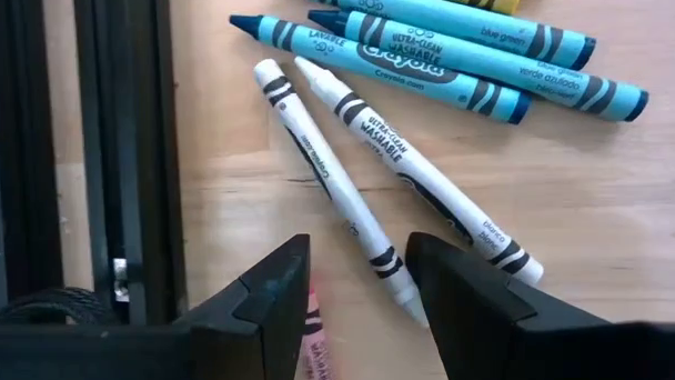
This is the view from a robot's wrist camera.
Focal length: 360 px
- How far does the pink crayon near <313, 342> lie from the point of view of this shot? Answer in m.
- 0.114 metres
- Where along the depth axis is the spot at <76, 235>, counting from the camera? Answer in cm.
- 13.3 centimetres
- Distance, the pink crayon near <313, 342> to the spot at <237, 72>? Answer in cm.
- 9.0 centimetres
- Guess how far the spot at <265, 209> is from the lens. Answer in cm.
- 11.6 centimetres
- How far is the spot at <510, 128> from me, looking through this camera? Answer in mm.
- 100 millimetres
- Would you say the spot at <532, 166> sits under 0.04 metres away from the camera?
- no
